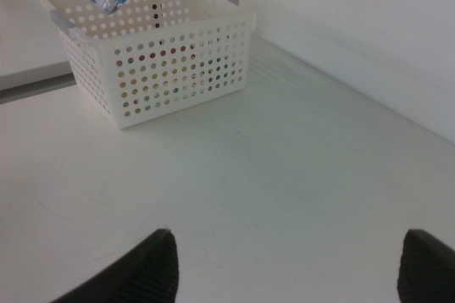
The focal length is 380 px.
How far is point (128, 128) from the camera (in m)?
0.576
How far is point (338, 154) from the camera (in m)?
0.561
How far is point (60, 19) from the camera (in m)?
0.493
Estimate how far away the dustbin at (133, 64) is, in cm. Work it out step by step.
Actual span ≈ 27.7 cm
Opposite edges: (70, 64), (248, 64)
Span in the image = 248 - 70 = 178 px
Distance = focal length * actual span / span in the image = 380 * 27.7 / 178 = 59.1 cm
